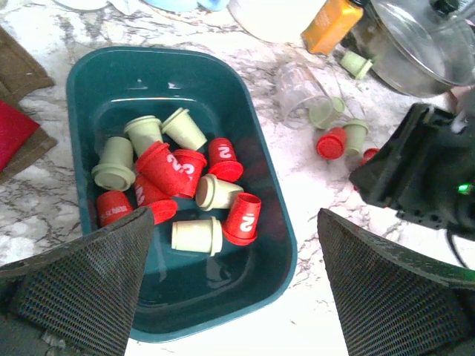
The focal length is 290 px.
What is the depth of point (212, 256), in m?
0.26
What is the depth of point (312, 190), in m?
0.37
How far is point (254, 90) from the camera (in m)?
0.39
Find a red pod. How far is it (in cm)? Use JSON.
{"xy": [225, 166], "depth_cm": 29.1}
